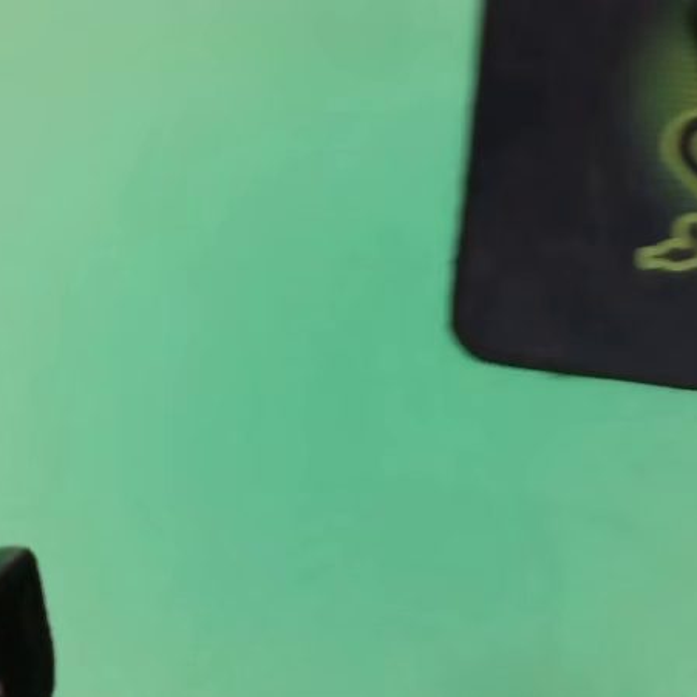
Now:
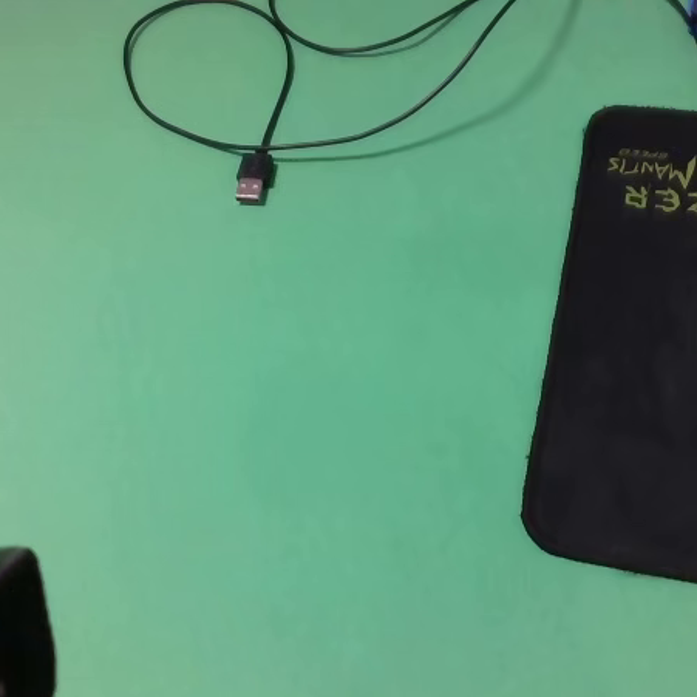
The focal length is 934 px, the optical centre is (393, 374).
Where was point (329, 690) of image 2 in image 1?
[266, 516]
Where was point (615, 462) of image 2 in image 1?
[540, 263]
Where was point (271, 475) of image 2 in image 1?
[179, 301]
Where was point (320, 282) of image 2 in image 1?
[207, 73]
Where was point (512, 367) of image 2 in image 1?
[428, 163]
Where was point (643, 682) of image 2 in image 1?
[572, 480]
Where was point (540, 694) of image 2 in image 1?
[474, 501]
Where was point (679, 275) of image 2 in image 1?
[601, 47]
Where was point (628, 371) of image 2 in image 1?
[550, 162]
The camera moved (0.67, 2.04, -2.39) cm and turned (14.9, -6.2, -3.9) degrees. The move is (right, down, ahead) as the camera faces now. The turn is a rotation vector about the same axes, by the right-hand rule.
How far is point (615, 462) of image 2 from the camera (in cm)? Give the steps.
In image 1: (540, 263)
Lens distortion: small
Without the rotation = (540, 263) rotated by (-14.9, 6.2, 3.9) degrees = (646, 522)
Shift in y = 522 - 462 = 60 px
Pixels from centre = 522 - 374 = 148 px
Depth = (focal length * move down - pixels from centre * move ahead) / shift = (934 * 2.04 - 148 * (-2.39)) / 60 = (1905.36 - (-353.72)) / 60 = 2259.08 / 60 = 37.7 cm
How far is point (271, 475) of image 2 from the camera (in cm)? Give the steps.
In image 1: (179, 301)
Lens distortion: small
Without the rotation = (179, 301) rotated by (-14.9, 6.2, 3.9) degrees = (279, 534)
Shift in y = 534 - 475 = 59 px
Pixels from centre = 534 - 374 = 160 px
Depth = (focal length * move down - pixels from centre * move ahead) / shift = (934 * 2.04 - 160 * (-2.39)) / 59 = (1905.36 - (-382.4)) / 59 = 2287.76 / 59 = 38.8 cm
